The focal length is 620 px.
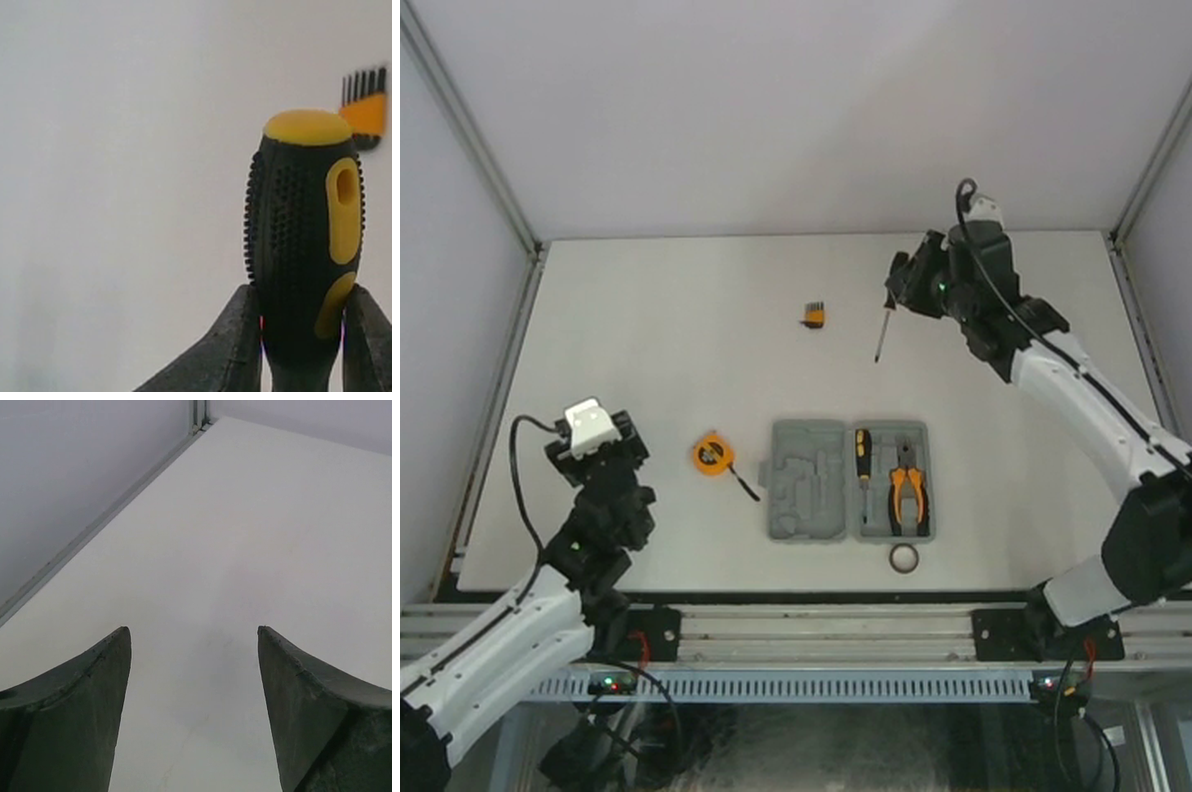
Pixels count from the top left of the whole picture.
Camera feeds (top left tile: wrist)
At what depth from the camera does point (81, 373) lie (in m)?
0.559

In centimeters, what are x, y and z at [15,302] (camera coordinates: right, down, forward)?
(-17.3, 10.5, 63.9)

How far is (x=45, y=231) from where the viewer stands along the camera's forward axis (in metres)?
0.632

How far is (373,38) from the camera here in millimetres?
434

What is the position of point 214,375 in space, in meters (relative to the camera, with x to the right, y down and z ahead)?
(0.003, 0.026, 0.091)

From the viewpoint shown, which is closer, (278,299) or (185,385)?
(185,385)

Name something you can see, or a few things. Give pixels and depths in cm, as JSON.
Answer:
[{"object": "tiny orange-black block", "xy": [364, 104], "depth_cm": 42.1}, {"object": "screwdriver", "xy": [307, 228], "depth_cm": 11.8}]

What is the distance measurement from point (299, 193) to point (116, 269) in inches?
17.86

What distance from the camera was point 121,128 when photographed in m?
0.590

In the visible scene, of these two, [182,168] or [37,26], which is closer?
[182,168]

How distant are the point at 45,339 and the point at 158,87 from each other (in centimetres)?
25.4

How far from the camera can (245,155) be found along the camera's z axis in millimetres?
489

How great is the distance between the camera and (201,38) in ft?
1.793

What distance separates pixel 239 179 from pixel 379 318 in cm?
37.6

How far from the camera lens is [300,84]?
0.467m

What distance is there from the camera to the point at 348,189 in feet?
0.395

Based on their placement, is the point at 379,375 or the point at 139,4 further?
the point at 139,4

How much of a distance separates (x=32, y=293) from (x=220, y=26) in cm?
30.9
